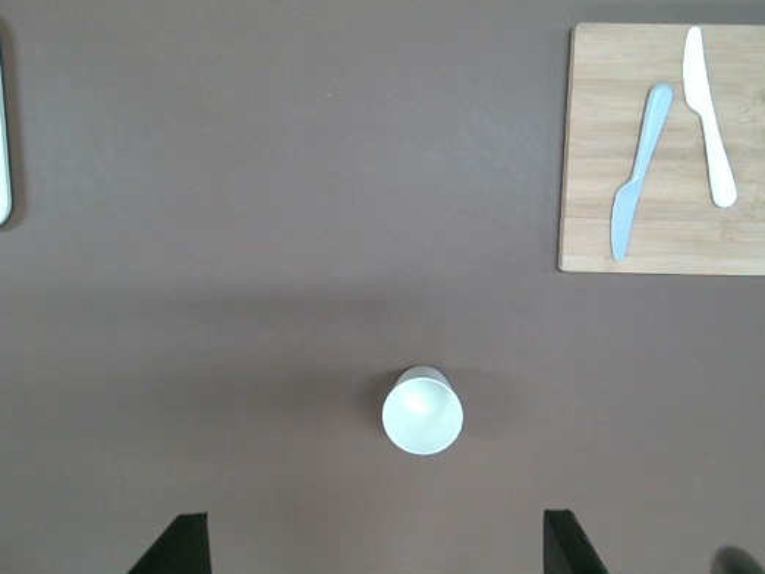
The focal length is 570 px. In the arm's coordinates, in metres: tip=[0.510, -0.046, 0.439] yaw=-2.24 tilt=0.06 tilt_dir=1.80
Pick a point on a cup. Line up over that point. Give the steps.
Cup: at (421, 415)
Spot straight below the gripper: (415, 302)
Error right in the picture: about 0.007 m
Error up in the picture: about -0.095 m
Picture right, in the arm's axes = (cos(yaw), sin(yaw)) = (cos(-2.24), sin(-2.24)) = (-0.620, -0.784)
Picture up, in the arm's axes = (-sin(yaw), cos(yaw)) = (0.784, -0.620)
Move = error right * picture right + error up * picture up = 0.007 * (-0.620, -0.784) + (-0.095) * (0.784, -0.620) = (-0.079, 0.053) m
New position = tip + move = (0.510, -0.046) + (-0.079, 0.053) = (0.431, 0.007) m
Distance to move = sqrt((-0.079)^2 + 0.053^2) = 0.095 m
Lined up before moving (within 0.02 m)? 0.095 >= 0.02, so no
